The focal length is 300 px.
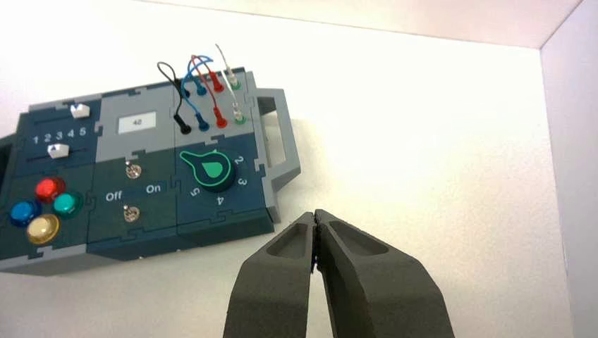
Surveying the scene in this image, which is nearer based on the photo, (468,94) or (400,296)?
(400,296)

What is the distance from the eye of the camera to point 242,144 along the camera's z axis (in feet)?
1.173

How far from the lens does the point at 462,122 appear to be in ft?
1.483

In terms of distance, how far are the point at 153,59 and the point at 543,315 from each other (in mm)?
674

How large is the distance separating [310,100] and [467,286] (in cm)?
33.5

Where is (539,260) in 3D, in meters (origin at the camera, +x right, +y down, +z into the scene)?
(0.307, 0.112, 0.372)

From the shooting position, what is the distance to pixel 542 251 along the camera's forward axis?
0.376m

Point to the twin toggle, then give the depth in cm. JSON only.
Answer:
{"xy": [131, 170], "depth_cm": 35.3}

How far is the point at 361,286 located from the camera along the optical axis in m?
0.073

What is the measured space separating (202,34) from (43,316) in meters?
0.484

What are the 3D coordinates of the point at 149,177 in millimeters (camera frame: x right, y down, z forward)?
(-169, 7, 348)

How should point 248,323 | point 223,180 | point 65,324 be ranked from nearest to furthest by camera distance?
1. point 248,323
2. point 223,180
3. point 65,324

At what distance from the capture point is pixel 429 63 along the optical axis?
50.0cm

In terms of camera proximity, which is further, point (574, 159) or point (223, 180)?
point (574, 159)

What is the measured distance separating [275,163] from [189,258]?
0.169 meters

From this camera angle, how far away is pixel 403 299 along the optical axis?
71 millimetres

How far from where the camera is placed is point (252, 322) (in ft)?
0.228

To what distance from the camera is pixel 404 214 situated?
1.314ft
